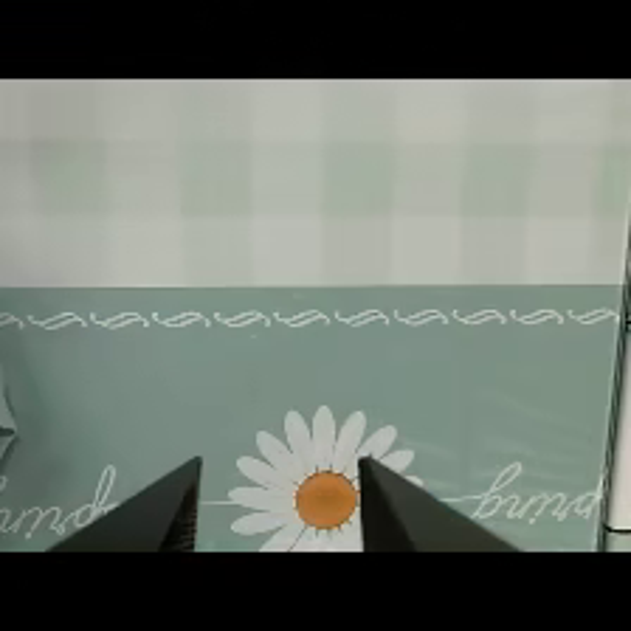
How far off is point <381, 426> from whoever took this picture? Around 42 centimeters.
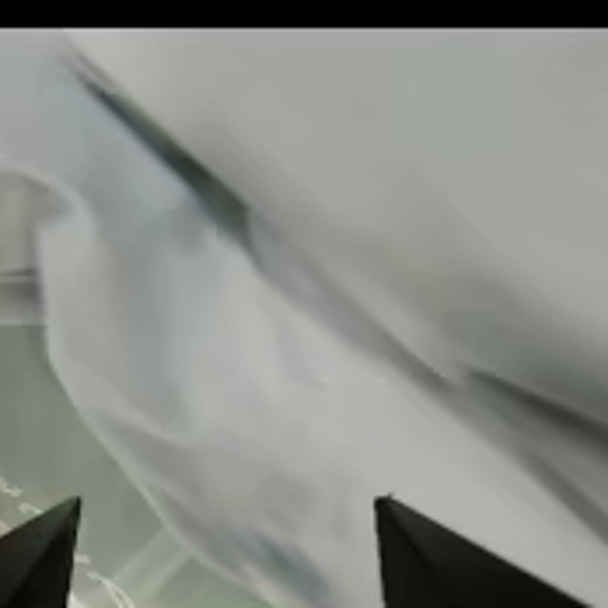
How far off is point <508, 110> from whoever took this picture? Around 19 centimeters.
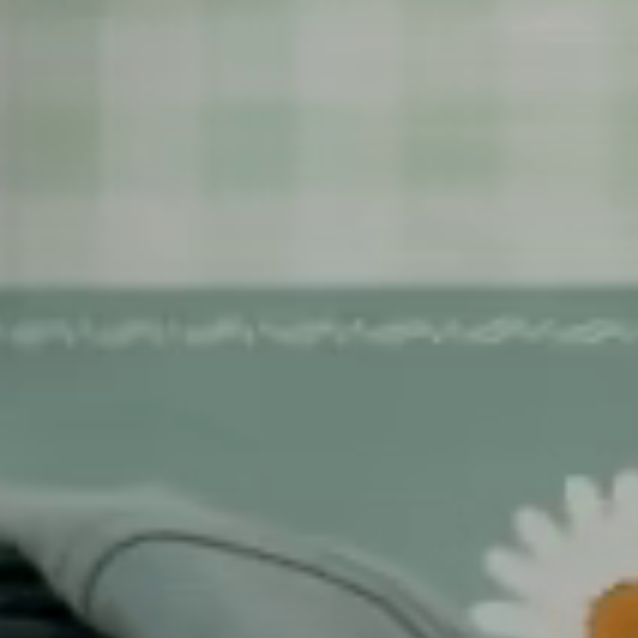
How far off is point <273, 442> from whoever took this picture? Around 53 centimeters.
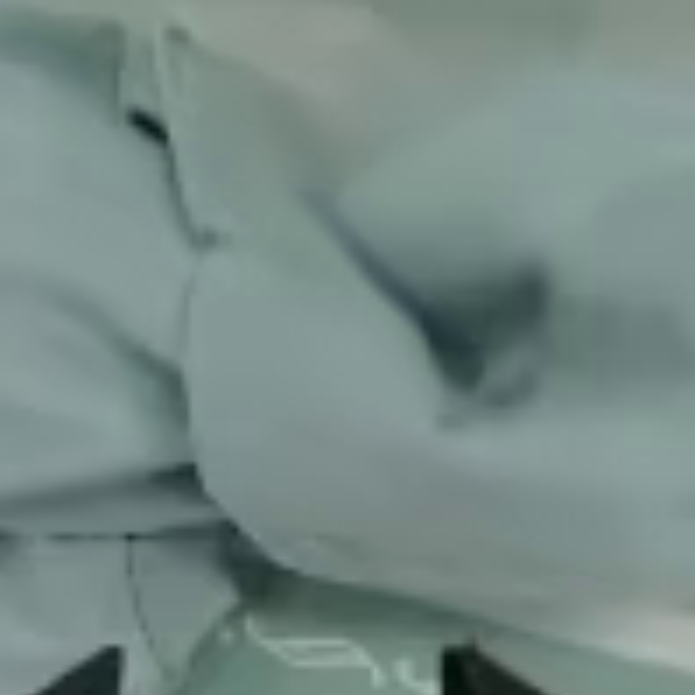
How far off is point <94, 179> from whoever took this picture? Around 34 centimeters.
